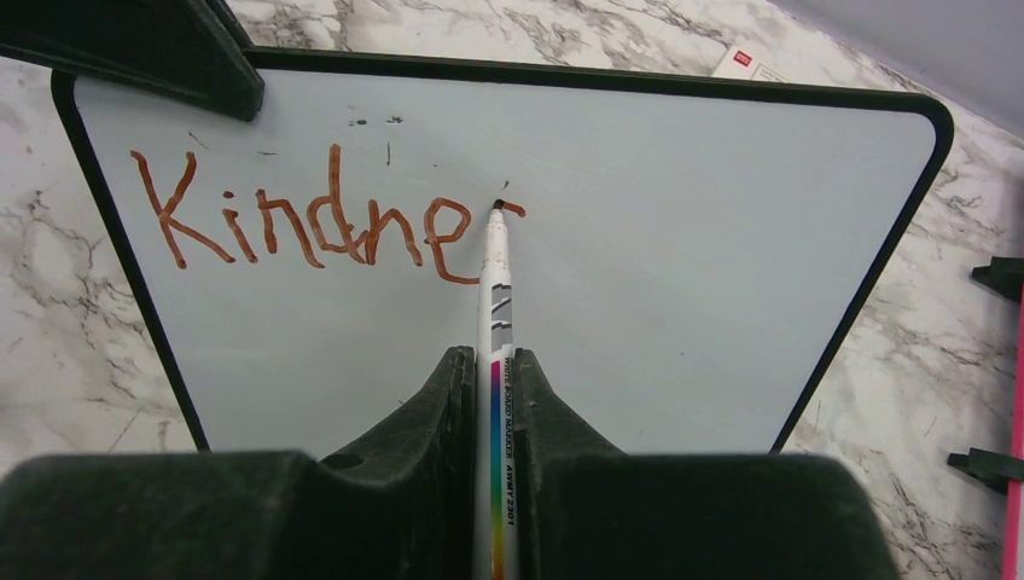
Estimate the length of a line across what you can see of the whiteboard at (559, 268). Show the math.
Physical size: about 29.3 cm
Edges: (115, 242), (870, 287)
Apparent size = sqrt((870 - 115)^2 + (287 - 242)^2) = 756 px
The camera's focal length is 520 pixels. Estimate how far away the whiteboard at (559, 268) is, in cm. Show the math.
Depth = focal length * physical size / apparent size = 520 * 29.3 / 756 = 20.2 cm
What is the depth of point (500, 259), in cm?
16.5
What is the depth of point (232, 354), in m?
0.220
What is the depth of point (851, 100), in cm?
17.1
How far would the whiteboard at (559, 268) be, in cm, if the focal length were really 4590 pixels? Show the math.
Depth = focal length * physical size / apparent size = 4590 * 29.3 / 756 = 177.9 cm
